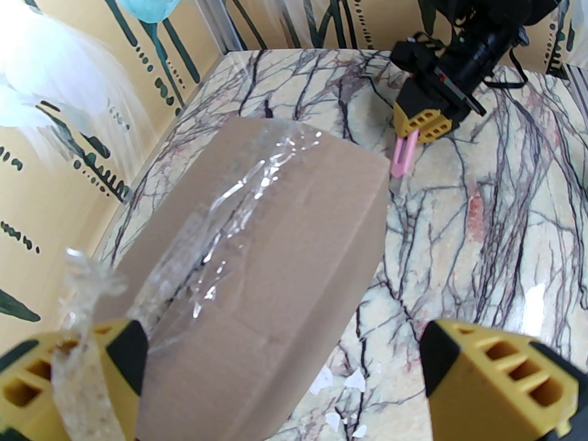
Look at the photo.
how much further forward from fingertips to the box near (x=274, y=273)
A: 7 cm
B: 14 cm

A

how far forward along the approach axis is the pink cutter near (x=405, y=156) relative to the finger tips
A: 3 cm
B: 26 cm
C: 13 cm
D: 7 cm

B

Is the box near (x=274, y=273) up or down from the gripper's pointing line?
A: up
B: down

B

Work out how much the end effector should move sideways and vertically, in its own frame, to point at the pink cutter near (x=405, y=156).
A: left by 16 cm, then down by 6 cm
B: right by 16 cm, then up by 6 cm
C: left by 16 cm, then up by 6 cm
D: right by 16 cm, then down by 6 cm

D

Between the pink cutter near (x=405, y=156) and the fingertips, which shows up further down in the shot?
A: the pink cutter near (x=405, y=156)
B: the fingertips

B

